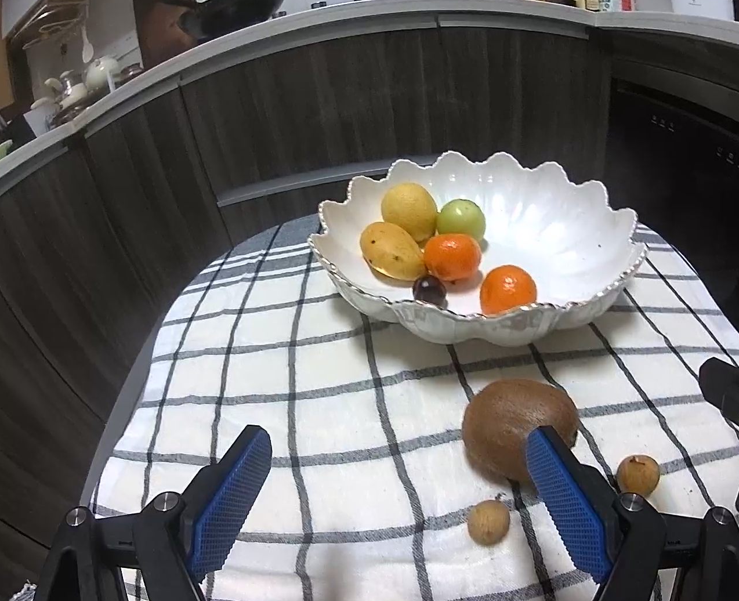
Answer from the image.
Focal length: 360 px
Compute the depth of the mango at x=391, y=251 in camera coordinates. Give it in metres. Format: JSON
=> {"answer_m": 0.299}
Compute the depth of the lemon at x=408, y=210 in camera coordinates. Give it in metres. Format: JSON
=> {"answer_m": 0.331}
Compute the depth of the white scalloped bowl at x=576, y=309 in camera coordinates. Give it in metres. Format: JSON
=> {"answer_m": 0.188}
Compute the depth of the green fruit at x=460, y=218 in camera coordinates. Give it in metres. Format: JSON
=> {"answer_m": 0.314}
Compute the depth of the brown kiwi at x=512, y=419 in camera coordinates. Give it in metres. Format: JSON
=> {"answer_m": 0.153}
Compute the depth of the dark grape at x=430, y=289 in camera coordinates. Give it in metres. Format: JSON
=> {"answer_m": 0.271}
